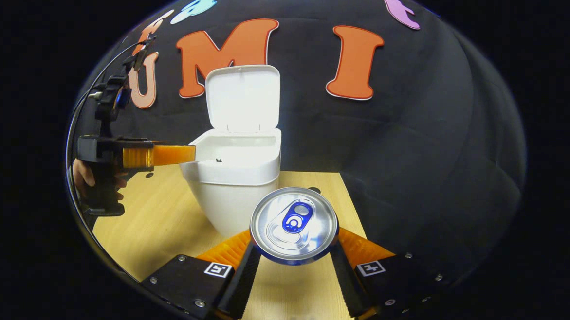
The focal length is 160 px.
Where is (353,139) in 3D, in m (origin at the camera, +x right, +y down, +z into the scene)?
(0.255, -0.087, 0.541)

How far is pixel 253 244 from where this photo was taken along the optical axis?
92mm

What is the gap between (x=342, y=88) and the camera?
1.352 ft

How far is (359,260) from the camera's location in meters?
0.068

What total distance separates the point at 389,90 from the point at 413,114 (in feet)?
0.381

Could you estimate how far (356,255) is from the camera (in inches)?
2.95

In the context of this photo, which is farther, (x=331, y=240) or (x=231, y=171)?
(x=231, y=171)

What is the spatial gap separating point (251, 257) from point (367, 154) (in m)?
0.586

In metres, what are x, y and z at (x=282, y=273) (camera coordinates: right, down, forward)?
(-0.010, 0.252, 0.228)

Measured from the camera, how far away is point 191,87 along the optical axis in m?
0.408

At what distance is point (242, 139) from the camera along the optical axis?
40.6 cm

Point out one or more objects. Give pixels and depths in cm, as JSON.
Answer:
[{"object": "blue pop can", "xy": [294, 223], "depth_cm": 9.1}, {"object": "bin", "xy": [228, 201], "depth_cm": 21.9}]

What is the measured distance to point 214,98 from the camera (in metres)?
0.342

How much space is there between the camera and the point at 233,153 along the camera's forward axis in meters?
0.428

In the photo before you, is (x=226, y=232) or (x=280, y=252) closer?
(x=280, y=252)

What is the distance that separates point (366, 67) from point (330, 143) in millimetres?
339

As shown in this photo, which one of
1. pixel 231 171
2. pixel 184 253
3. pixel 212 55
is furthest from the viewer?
pixel 212 55

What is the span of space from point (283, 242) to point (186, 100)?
1.944 ft
